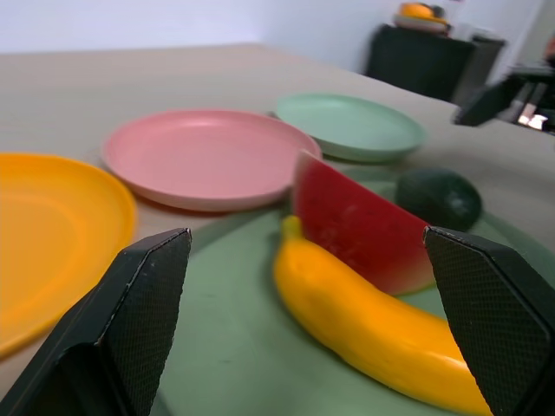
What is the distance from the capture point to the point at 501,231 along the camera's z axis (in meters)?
0.292

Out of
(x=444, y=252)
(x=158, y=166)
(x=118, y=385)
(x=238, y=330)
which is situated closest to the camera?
(x=118, y=385)

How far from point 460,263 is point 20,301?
0.210m

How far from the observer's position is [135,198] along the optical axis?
0.268m

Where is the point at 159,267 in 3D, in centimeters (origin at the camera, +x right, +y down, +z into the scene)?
(-2.7, 1.3, 7.7)

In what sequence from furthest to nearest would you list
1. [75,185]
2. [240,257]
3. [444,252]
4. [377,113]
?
[377,113]
[75,185]
[240,257]
[444,252]

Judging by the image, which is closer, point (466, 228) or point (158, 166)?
point (466, 228)

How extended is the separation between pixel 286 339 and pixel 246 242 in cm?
8.1

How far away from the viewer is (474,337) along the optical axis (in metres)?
0.077

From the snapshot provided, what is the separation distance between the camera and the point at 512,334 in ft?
0.211

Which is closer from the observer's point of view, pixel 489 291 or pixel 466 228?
pixel 489 291

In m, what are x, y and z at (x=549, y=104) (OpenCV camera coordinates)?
(0.209, -0.081, 0.259)

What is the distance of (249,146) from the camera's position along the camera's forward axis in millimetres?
368

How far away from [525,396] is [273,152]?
320 millimetres

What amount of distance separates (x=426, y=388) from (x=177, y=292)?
0.125m

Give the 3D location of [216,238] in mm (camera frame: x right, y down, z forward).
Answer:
(-43, 21, 240)

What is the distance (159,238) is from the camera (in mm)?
86

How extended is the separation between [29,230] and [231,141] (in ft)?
0.678

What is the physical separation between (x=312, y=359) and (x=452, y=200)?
15.3 cm

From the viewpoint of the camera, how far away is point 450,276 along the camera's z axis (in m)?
0.088

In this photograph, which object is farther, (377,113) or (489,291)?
(377,113)

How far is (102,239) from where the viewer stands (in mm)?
220

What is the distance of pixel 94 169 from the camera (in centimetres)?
27.0
